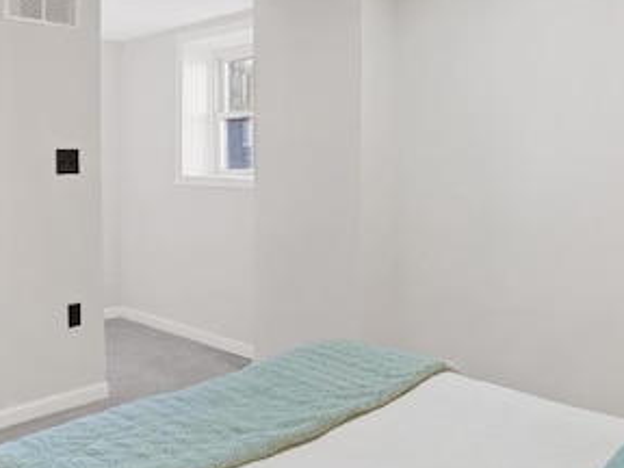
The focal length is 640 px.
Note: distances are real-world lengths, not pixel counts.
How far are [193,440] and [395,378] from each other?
786 millimetres

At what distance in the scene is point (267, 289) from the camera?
389 cm

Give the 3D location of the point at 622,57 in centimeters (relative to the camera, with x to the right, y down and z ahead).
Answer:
(136, -79, 292)

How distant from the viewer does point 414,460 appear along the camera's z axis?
1707 mm

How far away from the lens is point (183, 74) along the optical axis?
190 inches

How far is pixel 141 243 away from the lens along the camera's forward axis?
17.5 ft

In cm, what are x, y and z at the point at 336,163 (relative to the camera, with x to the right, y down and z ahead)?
(12, -39, 351)

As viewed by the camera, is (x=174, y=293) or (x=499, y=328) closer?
(x=499, y=328)

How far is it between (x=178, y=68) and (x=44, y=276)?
6.93 ft

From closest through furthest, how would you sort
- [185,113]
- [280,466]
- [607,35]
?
[280,466], [607,35], [185,113]

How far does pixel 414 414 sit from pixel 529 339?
1.48m

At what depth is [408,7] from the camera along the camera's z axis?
3567 millimetres

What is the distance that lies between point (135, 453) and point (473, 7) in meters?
2.74

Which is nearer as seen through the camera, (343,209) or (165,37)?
(343,209)

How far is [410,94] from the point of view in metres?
3.58

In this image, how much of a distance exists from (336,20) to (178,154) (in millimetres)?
1956

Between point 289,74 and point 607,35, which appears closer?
point 607,35

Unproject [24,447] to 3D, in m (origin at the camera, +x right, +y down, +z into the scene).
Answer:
(-0.74, 0.55, 1.64)

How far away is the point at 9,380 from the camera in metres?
3.32

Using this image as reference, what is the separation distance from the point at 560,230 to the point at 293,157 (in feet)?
4.76

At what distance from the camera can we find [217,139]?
4.90 meters

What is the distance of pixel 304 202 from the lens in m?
3.68

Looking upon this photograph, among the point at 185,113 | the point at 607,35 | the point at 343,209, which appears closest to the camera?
the point at 607,35
